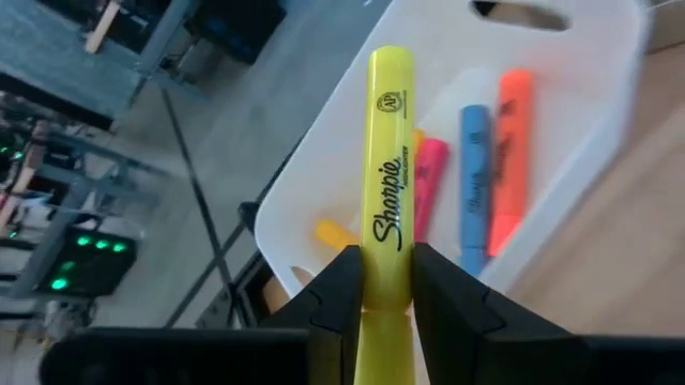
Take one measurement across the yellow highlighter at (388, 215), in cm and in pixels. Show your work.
Actual size ≈ 1.5 cm
Edge pixels: (361, 215), (413, 215)
Size in the image = 413 − 361 = 52 px
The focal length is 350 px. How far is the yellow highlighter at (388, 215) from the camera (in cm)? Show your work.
Depth = focal length × actual size / size in the image = 350 × 1.5 / 52 = 10.1 cm
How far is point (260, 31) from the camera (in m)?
2.325
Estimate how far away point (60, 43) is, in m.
2.566
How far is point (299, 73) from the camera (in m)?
1.976
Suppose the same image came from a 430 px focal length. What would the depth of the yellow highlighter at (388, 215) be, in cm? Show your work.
Depth = focal length × actual size / size in the image = 430 × 1.5 / 52 = 12.4 cm
